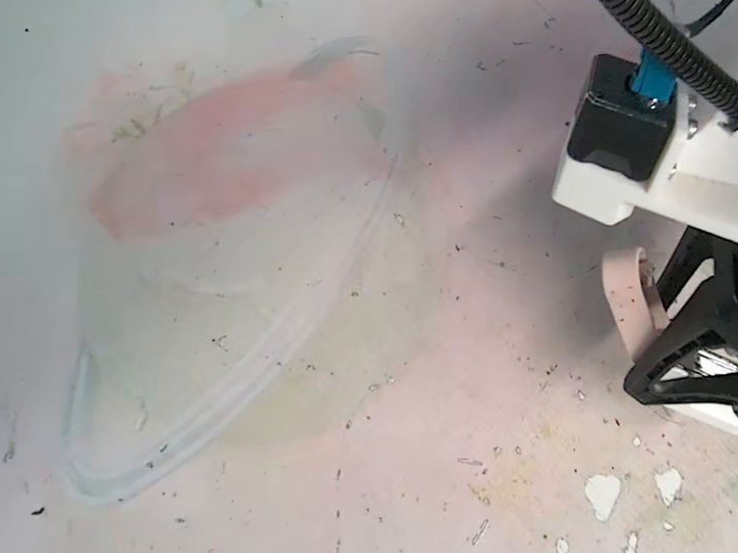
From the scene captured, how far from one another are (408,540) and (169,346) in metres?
0.152

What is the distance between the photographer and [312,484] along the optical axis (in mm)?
357

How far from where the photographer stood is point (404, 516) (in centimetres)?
34.9

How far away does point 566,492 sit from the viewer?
0.346 m

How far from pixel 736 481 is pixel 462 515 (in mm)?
144

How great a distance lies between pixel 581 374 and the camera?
0.361 metres

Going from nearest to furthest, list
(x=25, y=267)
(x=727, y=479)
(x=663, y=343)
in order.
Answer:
(x=663, y=343)
(x=727, y=479)
(x=25, y=267)

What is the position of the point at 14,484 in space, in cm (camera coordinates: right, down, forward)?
(-16.1, 9.0, 36.9)

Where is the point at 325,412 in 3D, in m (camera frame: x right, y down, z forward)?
(-0.018, 0.064, 0.367)

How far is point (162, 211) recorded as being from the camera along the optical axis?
405 millimetres

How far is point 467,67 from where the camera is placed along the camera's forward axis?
1.373 ft

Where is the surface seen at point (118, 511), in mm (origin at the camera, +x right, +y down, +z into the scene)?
(-113, 102, 362)

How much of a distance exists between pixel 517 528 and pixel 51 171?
308 mm

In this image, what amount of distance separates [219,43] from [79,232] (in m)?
0.129

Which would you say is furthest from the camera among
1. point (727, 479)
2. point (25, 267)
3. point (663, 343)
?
point (25, 267)

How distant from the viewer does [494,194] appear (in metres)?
0.394

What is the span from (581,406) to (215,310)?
0.198 meters

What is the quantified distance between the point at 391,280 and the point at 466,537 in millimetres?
128

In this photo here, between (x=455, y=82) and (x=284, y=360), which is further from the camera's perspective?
(x=455, y=82)

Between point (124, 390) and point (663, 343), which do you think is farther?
point (124, 390)

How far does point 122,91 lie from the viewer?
428 mm

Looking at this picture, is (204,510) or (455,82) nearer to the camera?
(204,510)

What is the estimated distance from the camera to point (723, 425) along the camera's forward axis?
1.033 feet
